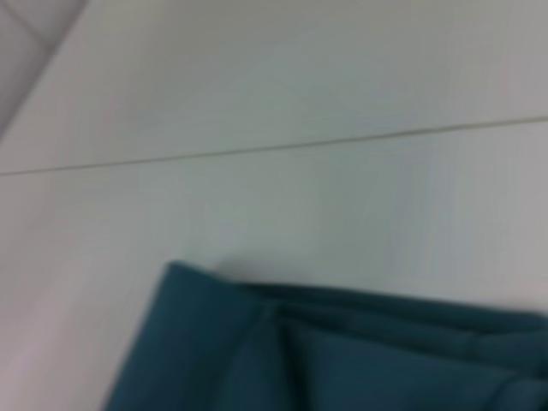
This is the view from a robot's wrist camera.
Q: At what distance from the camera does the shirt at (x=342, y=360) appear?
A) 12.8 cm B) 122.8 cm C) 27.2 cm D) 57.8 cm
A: C
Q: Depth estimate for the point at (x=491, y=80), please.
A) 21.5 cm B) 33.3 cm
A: B
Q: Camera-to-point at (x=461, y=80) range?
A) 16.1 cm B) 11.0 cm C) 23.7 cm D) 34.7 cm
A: D
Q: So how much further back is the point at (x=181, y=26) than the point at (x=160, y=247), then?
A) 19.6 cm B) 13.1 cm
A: A
